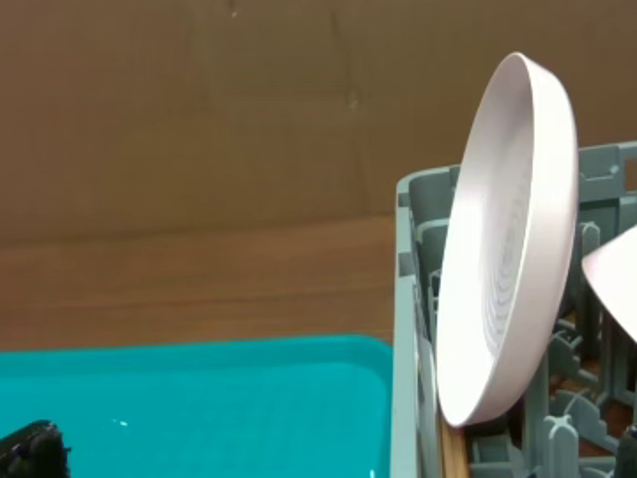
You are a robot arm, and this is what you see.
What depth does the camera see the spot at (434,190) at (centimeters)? 44.3 cm
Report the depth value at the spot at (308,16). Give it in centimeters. 56.1 cm
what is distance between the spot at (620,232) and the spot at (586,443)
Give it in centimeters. 19.3 cm
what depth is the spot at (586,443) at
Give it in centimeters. 30.0 cm
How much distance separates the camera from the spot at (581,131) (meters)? 0.551 m
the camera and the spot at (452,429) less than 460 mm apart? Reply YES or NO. YES
